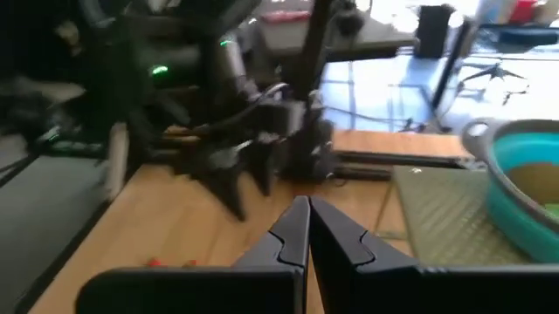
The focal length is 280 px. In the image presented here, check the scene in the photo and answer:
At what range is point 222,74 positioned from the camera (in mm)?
294

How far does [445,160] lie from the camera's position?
61.5 centimetres

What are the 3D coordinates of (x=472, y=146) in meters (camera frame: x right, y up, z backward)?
(0.202, 0.011, -0.302)

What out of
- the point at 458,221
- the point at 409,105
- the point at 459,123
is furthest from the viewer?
the point at 409,105

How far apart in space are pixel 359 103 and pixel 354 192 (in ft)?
7.007

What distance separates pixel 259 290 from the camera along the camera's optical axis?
0.110ft

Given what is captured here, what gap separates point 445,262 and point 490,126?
16.9cm

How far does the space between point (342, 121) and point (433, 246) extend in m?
2.099

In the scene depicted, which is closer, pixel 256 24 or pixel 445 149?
pixel 445 149

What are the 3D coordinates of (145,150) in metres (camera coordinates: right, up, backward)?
(-0.304, 0.014, -0.612)

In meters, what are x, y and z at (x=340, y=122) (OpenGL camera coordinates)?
(0.453, 0.283, -2.326)

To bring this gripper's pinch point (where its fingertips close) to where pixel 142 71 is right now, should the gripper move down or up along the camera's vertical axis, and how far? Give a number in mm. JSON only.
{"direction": "up", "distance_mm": 90}

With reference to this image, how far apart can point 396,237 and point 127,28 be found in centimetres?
47.6

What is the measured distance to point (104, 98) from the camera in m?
0.543

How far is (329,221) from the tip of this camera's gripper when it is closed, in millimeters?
29

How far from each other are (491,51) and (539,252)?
339.4 cm

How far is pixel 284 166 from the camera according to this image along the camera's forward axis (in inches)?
23.55

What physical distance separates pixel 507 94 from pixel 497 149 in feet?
9.914

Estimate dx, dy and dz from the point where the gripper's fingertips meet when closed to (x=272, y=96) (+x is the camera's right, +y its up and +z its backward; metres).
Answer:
(-0.025, 0.085, -0.203)

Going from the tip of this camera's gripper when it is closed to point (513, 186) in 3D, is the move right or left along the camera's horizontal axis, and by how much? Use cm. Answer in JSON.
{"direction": "right", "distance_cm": 19.8}

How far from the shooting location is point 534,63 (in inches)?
118.35

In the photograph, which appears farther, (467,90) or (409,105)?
(467,90)

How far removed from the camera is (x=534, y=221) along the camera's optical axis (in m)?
0.250

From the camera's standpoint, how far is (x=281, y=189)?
1.873 feet

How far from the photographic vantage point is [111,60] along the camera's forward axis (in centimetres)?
25.1

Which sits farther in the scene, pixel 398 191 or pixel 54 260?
pixel 54 260

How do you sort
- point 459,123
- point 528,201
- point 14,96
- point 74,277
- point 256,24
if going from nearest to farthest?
1. point 528,201
2. point 74,277
3. point 14,96
4. point 256,24
5. point 459,123
